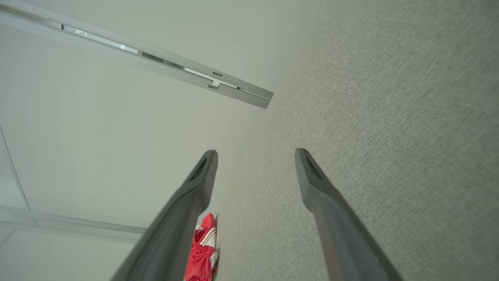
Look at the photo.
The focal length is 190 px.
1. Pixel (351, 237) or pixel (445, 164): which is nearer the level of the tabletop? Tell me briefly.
Pixel (445, 164) is lower.
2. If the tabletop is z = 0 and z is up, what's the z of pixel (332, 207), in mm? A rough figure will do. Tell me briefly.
It's 95 mm up.
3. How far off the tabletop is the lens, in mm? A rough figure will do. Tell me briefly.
It's 155 mm up.
